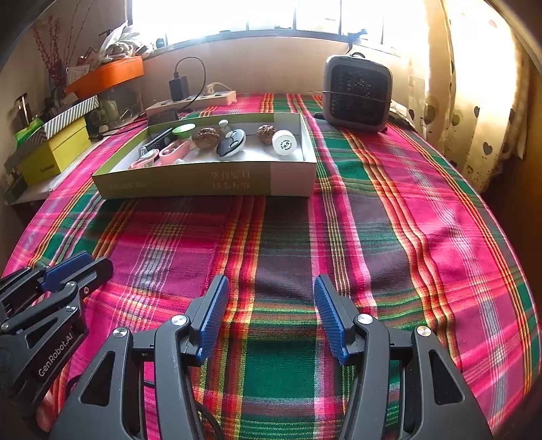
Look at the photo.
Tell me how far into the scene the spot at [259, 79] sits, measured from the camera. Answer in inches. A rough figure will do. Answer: 21 in
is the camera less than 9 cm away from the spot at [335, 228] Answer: no
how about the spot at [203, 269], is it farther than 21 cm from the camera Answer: no
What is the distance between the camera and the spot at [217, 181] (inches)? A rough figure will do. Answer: 7 in
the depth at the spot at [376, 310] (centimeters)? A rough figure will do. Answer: 11 cm
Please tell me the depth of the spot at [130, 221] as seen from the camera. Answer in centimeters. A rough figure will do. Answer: 17 cm
